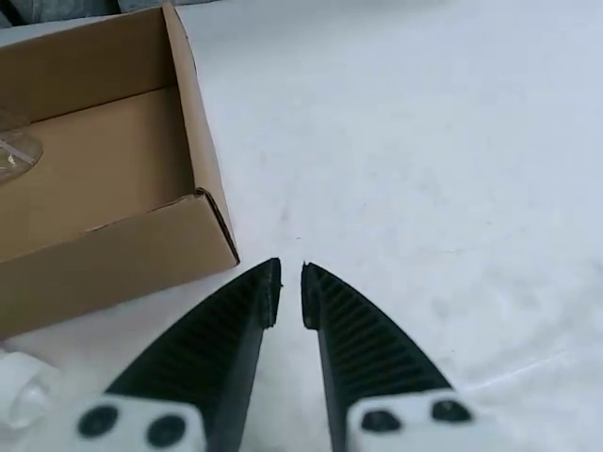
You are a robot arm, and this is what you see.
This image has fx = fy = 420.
Operator: how far apart the surface at (x=298, y=426) and the surface at (x=510, y=234)
[mm]
Robot: 137 millimetres
Operator: Find the real distance, not the image one, between the surface at (x=171, y=343) and the surface at (x=526, y=182). [mm]
Robot: 210 millimetres
Operator: What depth does the camera see the surface at (x=526, y=182) at? [mm]
Robot: 235 millimetres
Operator: camera to the surface at (x=298, y=426) longer than camera to the surface at (x=577, y=291)? (yes/no)
Robot: no
Operator: If I drew a straight line from the surface at (x=274, y=396) to the surface at (x=381, y=99), how long would it be? [mm]
Robot: 206 millimetres
Operator: Between the surface at (x=171, y=343) and the surface at (x=510, y=234), how much farther out is the latter? [mm]
Robot: 116 millimetres
